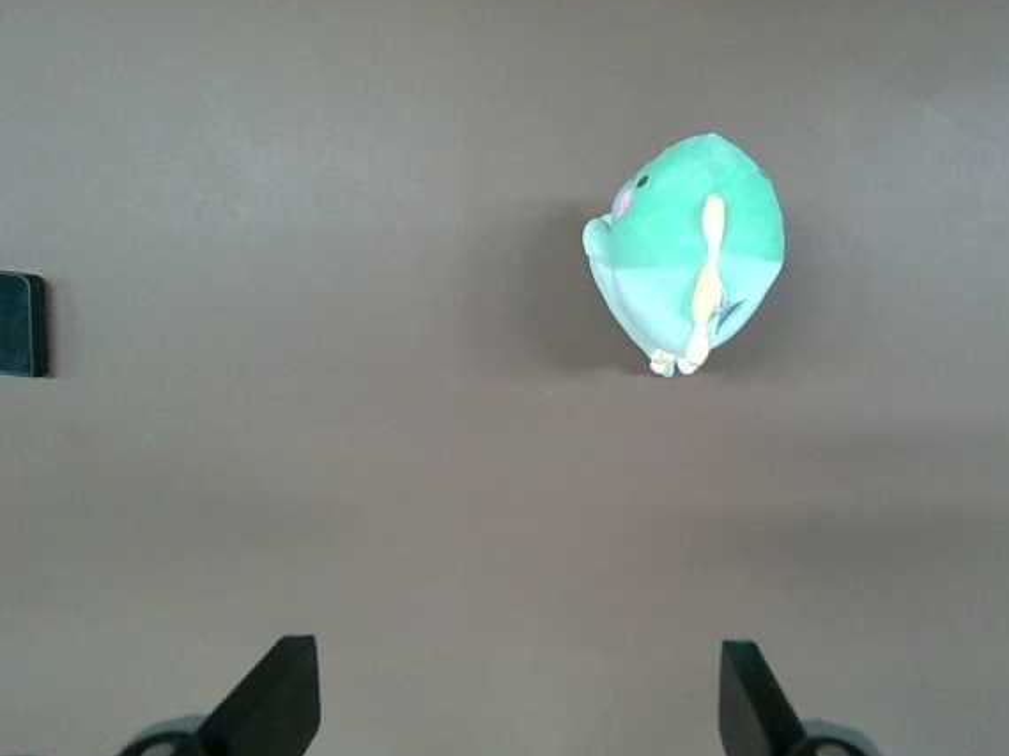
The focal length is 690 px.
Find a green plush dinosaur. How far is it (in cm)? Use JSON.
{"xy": [693, 248], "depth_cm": 38.3}
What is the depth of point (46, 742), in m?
0.641
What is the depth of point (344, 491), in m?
0.590
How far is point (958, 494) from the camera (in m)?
0.577
